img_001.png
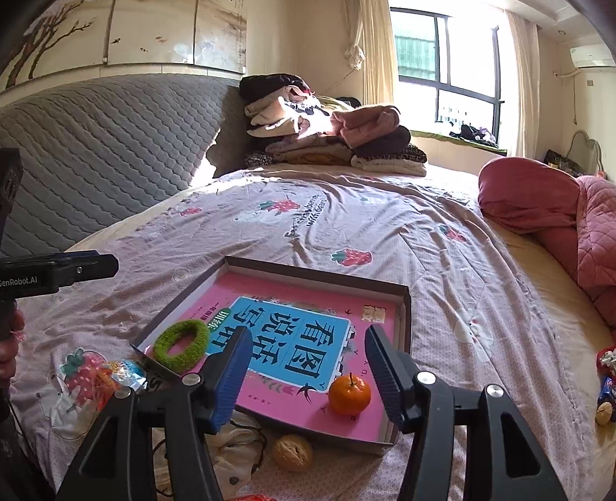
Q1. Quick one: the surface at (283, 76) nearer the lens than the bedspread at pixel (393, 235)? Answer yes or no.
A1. No

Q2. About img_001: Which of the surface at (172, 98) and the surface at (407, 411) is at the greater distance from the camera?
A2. The surface at (172, 98)

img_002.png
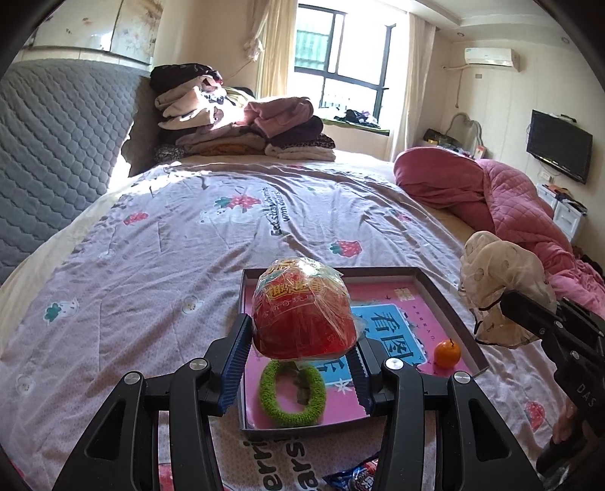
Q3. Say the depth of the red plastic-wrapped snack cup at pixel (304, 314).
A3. Approx. 0.097 m

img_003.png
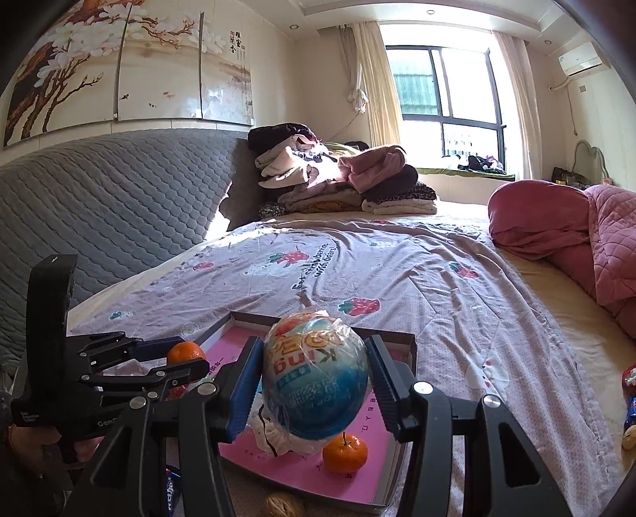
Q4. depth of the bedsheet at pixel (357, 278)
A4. Approx. 0.522 m

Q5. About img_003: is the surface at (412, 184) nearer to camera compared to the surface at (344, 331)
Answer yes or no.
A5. No

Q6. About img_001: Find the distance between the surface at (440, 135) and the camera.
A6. Approx. 2.238 m

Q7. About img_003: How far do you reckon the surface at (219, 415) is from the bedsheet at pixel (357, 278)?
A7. Approx. 0.473 m

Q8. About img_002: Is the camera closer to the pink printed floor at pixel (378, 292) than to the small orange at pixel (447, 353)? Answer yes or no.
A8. No

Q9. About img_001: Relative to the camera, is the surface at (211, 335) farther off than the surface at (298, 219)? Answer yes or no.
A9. No

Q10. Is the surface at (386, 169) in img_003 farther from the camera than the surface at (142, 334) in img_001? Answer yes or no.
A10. Yes

